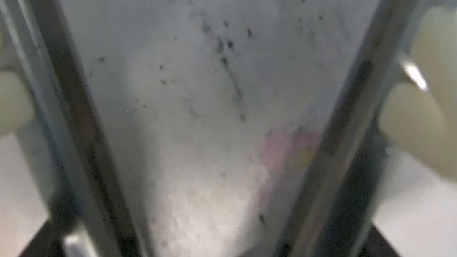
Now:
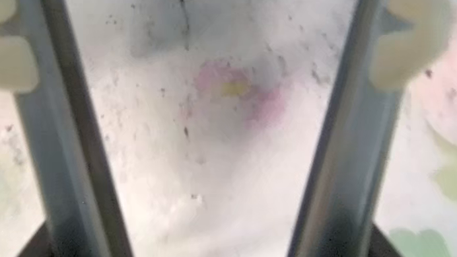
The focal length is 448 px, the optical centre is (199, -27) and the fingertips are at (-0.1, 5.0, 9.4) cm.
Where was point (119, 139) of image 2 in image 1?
[180, 243]
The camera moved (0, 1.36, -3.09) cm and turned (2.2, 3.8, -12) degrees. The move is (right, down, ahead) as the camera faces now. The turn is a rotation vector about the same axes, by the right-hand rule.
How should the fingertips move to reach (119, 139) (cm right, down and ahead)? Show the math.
In image 1: (180, 243)
Lens distortion: small
Without the rotation = (180, 243) rotated by (-2.2, -3.8, 12) degrees = (90, 256)
Parallax in y = 256 - 139 = 117 px
Pixels from centre = 256 - (-27) = 283 px
Depth = (focal length * move down - pixels from centre * move ahead) / parallax = (448 * 1.36 - 283 * (-3.09)) / 117 = (609.28 - (-874.47)) / 117 = 1483.75 / 117 = 12.7 cm
Right of the camera ~ -2.3 cm
Down from the camera ~ 4.4 cm
Offset = (right, down, depth) - fingertips = (-2.3, 4.4, 12.7) - (-0.1, 5.0, 9.4) = (-2.2, -0.6, 3.3) cm
Would closing now pinch that exact spot? no
